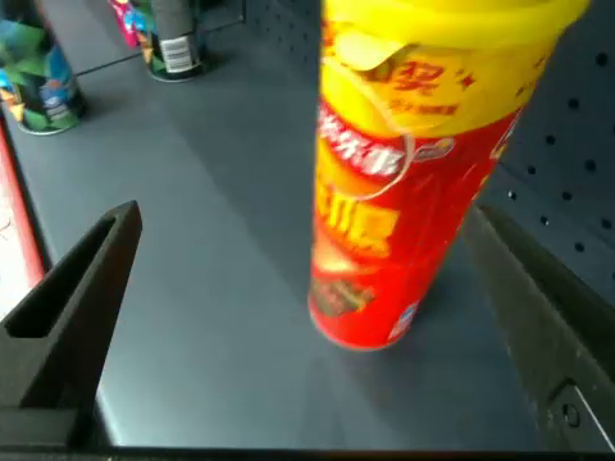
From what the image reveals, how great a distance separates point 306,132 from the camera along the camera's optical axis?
39.2 centimetres

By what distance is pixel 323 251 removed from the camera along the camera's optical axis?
0.201 meters

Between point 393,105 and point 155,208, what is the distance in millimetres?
253

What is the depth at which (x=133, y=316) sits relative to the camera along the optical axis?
0.268 metres

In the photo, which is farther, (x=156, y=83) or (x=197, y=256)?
(x=156, y=83)

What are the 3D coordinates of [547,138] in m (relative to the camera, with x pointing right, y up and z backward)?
(0.143, 0.055, -0.266)

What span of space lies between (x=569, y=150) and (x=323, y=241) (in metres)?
0.163

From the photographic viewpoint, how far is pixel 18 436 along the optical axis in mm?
58

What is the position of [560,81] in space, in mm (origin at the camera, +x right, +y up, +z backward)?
(138, 82, -245)

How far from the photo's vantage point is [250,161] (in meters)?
0.365

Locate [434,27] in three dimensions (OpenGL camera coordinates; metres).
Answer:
(0.029, 0.046, -0.099)

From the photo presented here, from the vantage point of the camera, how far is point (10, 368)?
2.65 inches

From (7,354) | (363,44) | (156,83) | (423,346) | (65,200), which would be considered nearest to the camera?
(7,354)

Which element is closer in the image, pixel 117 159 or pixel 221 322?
pixel 221 322

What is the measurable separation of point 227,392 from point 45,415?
7.68 inches

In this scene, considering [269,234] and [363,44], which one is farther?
[269,234]

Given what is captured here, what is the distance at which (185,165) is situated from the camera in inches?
14.13

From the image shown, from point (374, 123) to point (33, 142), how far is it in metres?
0.369

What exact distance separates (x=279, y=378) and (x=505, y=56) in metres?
0.205

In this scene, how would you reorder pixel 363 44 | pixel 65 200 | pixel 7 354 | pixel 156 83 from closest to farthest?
pixel 7 354 < pixel 363 44 < pixel 65 200 < pixel 156 83

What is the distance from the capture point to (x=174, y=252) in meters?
0.302

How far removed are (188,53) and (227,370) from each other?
31.6 cm

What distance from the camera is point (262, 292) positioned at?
287mm
